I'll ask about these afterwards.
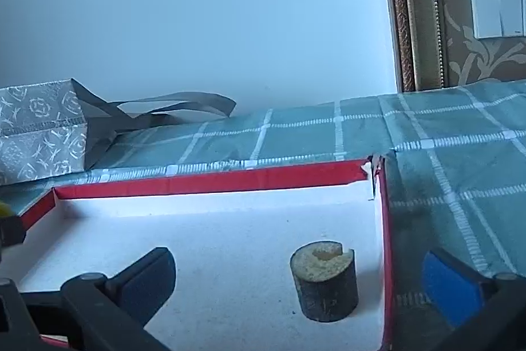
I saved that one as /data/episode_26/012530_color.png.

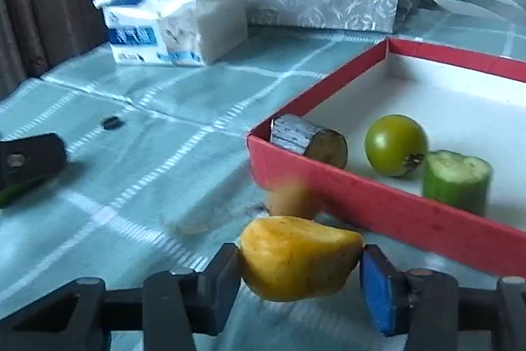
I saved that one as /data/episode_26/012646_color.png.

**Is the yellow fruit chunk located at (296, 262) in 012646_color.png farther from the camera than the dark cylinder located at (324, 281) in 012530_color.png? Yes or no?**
No

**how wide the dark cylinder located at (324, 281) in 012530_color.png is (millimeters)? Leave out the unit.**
33

